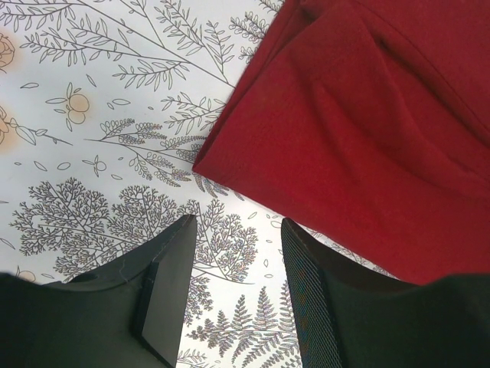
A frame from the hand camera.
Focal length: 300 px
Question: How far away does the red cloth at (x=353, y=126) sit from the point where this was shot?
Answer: 191 mm

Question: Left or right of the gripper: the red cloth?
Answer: Right

